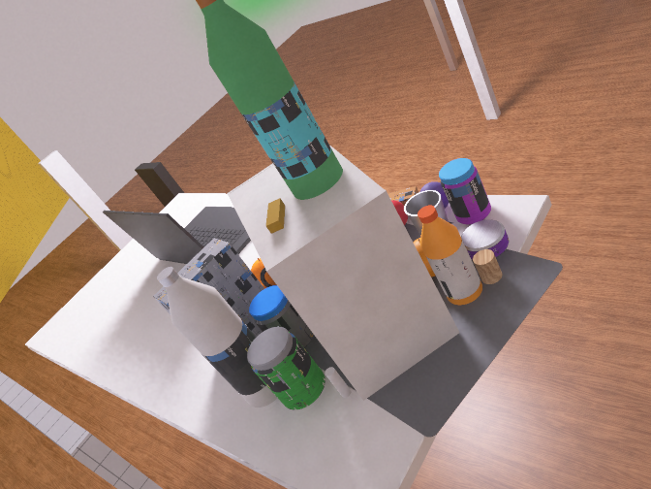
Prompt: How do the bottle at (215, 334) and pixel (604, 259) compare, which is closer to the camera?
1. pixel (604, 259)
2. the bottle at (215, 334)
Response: 2.

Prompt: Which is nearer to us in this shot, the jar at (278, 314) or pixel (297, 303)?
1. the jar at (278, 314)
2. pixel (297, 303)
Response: 2.

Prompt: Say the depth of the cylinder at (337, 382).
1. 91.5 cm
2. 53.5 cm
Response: 1.

